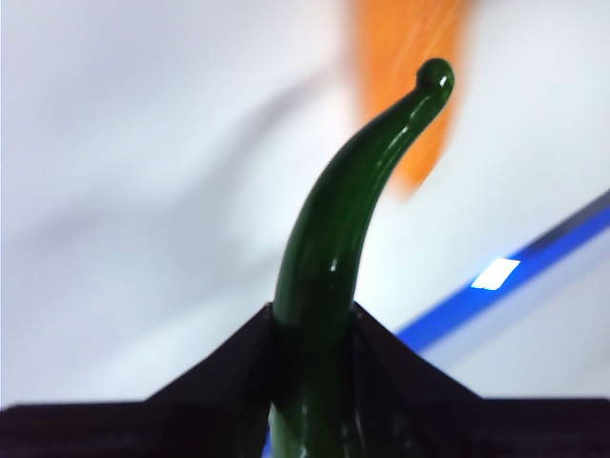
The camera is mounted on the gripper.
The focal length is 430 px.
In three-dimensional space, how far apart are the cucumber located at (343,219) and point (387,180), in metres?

0.019m

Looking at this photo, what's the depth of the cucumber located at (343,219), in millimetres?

109mm

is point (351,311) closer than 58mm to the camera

nope

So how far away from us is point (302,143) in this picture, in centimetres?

22.0cm

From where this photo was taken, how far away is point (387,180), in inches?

4.7in

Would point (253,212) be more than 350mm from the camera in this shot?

nope

